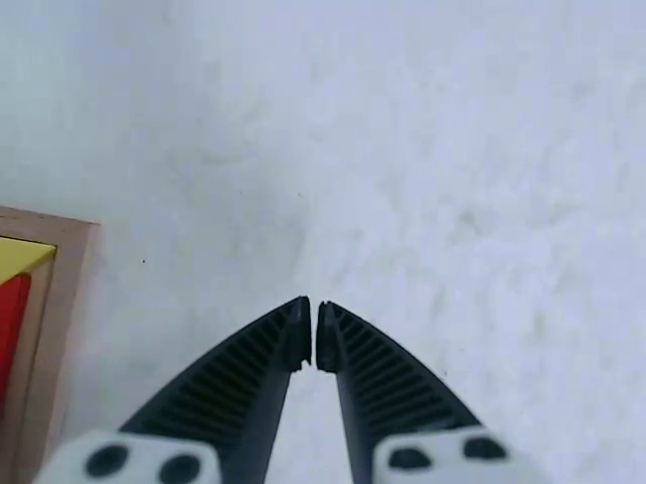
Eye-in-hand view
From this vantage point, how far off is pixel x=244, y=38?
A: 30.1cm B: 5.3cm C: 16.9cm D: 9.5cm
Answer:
C
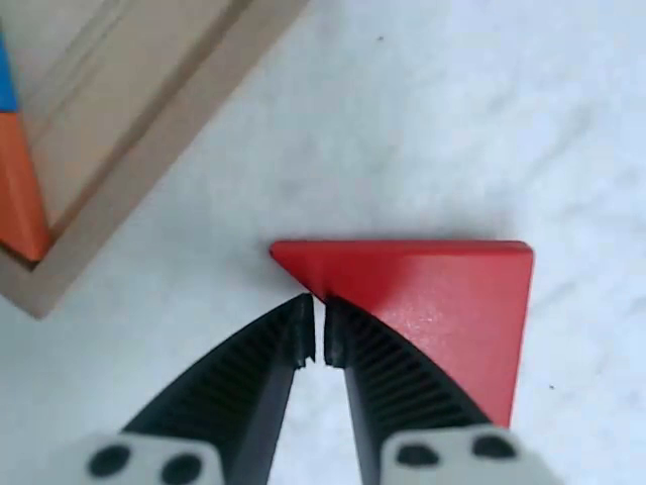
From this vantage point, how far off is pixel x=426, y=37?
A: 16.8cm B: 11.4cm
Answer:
B
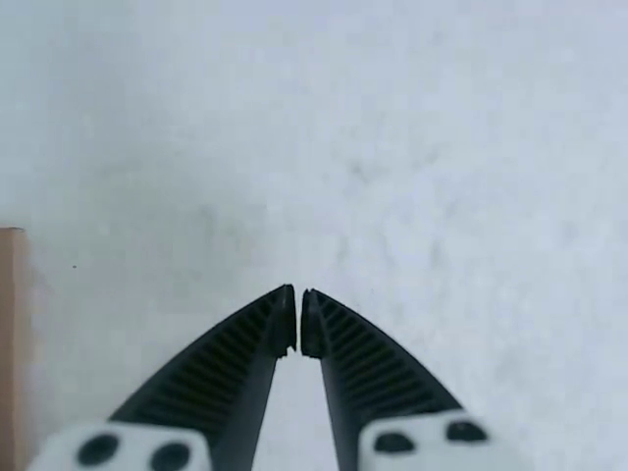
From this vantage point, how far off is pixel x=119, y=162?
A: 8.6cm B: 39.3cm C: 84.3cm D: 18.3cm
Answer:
D
